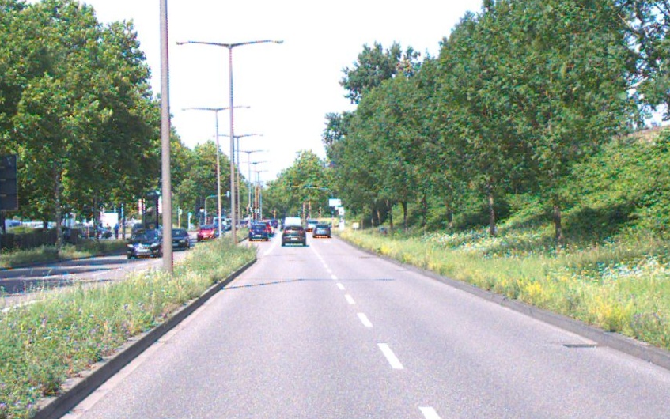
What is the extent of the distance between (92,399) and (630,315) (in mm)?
8421

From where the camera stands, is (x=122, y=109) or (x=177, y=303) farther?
(x=122, y=109)

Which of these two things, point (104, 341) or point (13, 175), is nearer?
point (104, 341)

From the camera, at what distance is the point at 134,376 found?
12.9 metres

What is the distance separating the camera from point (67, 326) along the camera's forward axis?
14.4m

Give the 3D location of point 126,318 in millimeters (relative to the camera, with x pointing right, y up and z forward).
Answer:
(-2638, -1313, 16154)

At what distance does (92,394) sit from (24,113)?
43.8m

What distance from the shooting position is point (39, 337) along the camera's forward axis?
11828 millimetres

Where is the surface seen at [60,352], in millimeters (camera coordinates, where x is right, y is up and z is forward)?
(-2592, -1291, 12054)

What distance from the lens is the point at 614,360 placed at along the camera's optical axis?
14792 millimetres

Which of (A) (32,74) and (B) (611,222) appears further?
(A) (32,74)

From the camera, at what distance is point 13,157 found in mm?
63255

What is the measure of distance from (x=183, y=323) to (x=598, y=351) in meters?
6.82

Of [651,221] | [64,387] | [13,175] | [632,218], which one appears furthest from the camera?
[13,175]

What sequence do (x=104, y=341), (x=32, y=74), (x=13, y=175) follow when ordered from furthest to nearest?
(x=13, y=175) → (x=32, y=74) → (x=104, y=341)

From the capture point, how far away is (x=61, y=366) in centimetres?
1039

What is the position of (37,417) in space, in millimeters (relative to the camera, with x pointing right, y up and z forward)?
(-2185, -1463, 9376)

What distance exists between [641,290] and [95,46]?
2468 inches

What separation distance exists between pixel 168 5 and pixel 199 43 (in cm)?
3471

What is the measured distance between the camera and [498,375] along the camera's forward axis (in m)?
13.2

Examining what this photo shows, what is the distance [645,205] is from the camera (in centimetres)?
4375

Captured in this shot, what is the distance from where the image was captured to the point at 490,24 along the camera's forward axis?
130 ft

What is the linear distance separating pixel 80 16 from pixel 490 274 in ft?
178
